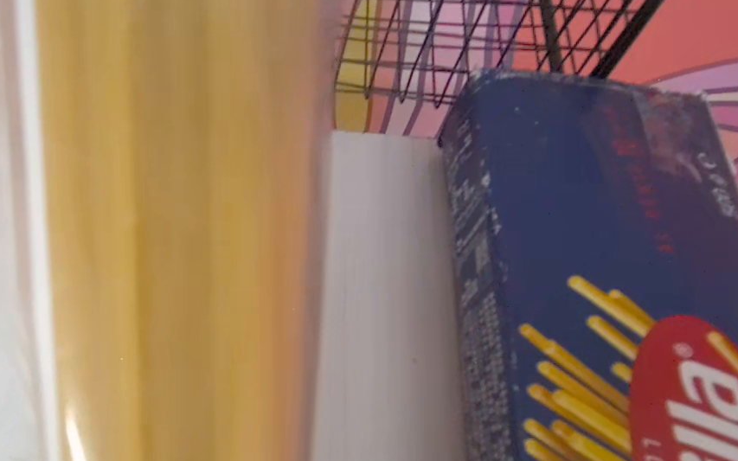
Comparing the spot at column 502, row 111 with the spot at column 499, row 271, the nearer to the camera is the spot at column 499, row 271.
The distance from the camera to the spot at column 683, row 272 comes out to 0.18 metres.
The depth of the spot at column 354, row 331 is 0.19 metres.
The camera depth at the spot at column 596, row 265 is 0.17 metres.
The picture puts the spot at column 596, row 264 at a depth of 0.17 metres.
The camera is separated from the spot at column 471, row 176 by 0.20 metres.
